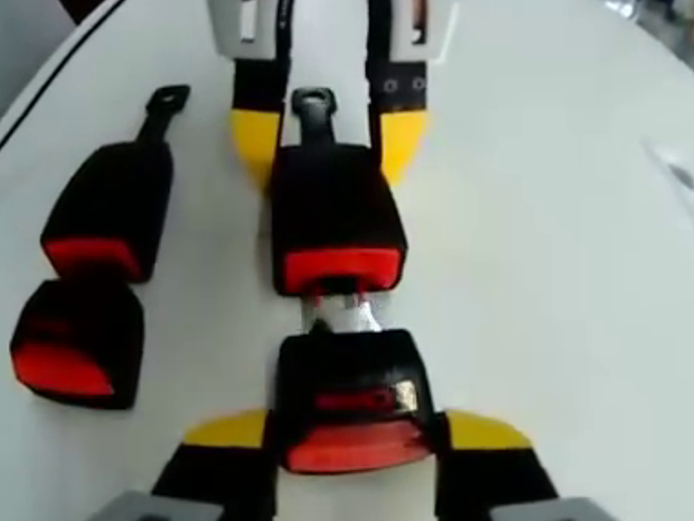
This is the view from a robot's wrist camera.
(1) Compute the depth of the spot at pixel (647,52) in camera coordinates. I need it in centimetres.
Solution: approximately 51.8 centimetres
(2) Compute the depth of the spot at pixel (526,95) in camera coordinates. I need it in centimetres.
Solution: approximately 28.1 centimetres
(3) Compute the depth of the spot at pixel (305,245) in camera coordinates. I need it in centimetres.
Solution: approximately 13.7 centimetres
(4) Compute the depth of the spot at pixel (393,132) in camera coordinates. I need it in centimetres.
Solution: approximately 16.0 centimetres
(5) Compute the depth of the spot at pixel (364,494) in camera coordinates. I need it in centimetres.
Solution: approximately 11.9 centimetres
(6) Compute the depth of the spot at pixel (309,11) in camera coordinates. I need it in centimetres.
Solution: approximately 33.2 centimetres
